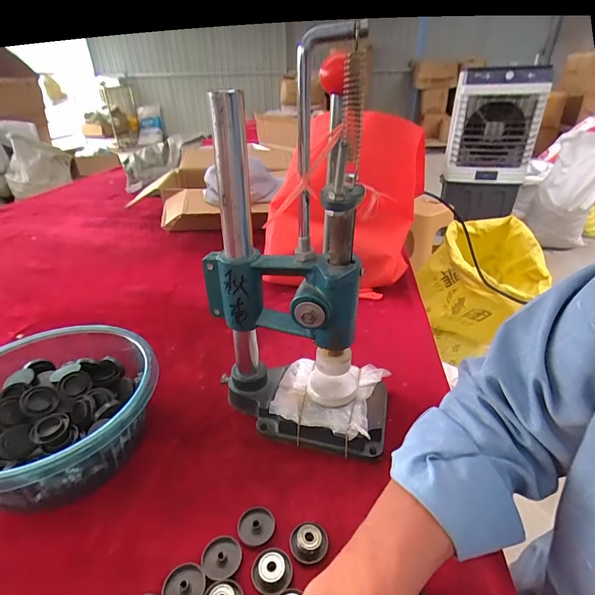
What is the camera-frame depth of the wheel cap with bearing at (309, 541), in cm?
32.2
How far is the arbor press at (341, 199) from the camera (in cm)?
37.1
